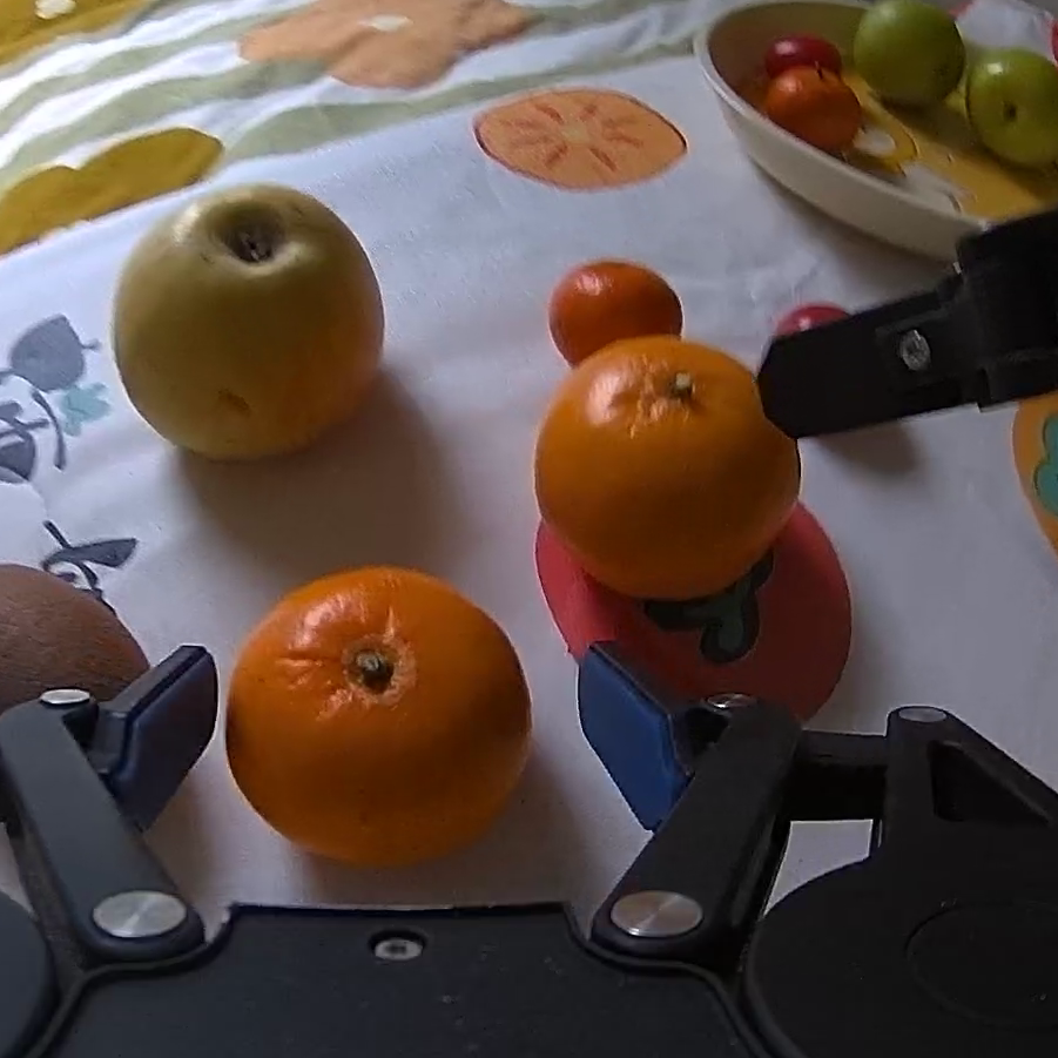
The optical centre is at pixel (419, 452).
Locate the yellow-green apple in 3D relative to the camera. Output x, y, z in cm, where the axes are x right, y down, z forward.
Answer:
[-3.5, -3.4, 20.1]
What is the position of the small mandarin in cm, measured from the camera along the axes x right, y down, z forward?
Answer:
[5.9, -4.2, 22.8]
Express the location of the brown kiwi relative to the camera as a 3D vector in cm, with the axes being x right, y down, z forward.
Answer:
[-8.0, 3.8, 16.8]
